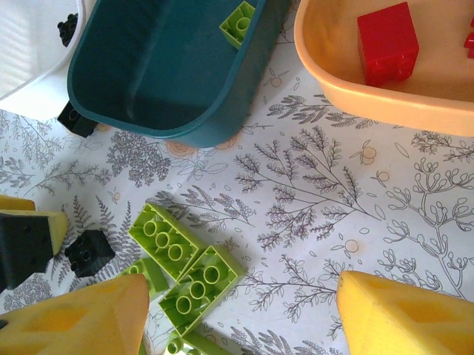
Q1. Which vertical line of a 3x3 composition grid lies farther from the black square lego located at column 89, row 253: right or left?
A1. right

Q2. Is pulling the lime-green brick located at column 209, row 279 to the right in the photo a way to move it away from the black square lego located at column 89, row 253?
A2. yes

